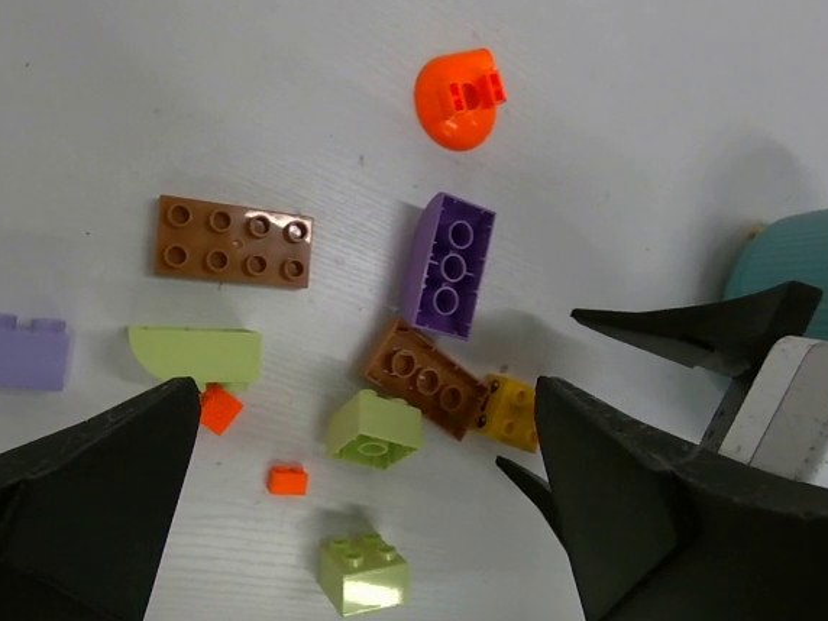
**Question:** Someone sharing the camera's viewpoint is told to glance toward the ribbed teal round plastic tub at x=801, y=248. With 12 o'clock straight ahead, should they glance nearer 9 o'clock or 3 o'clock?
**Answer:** 3 o'clock

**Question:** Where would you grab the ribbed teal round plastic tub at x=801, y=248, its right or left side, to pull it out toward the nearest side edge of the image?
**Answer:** right

